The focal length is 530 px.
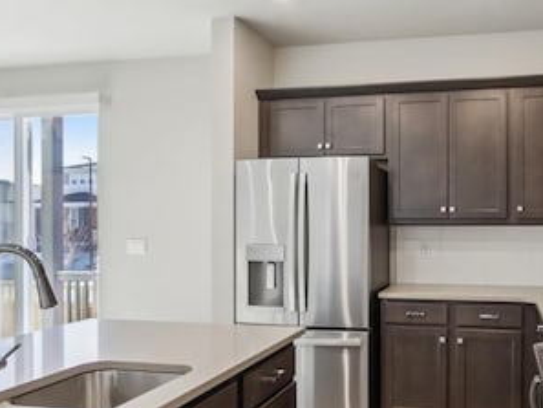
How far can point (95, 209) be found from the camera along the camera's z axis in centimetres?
518

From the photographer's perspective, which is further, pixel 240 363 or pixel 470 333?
pixel 470 333

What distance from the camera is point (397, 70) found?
398 cm

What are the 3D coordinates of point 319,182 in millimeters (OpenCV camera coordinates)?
(326, -139, 3462)

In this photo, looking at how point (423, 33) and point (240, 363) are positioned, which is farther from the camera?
point (423, 33)

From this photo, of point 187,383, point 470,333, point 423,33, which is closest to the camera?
point 187,383

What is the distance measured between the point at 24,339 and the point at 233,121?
1931 millimetres

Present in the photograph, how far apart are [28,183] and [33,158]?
0.79 feet

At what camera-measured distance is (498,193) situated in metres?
3.43

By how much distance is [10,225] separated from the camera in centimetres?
559

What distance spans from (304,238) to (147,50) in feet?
7.46

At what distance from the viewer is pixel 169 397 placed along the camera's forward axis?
1.45 m

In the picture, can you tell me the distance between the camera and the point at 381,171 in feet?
12.1

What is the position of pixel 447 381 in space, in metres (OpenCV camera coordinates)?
(1.13, 1.15, 3.23)

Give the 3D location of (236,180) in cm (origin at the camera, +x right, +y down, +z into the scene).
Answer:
(-20, -15, 371)

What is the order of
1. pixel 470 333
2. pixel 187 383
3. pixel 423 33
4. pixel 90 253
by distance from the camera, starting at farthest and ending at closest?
pixel 90 253, pixel 423 33, pixel 470 333, pixel 187 383

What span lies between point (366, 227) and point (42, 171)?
11.1 ft

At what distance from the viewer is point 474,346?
3.17 metres

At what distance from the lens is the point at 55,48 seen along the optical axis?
481 centimetres

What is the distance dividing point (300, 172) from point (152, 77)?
204 cm

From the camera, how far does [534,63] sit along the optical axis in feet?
11.7

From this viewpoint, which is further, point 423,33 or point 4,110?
point 4,110

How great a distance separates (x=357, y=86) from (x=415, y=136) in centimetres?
55
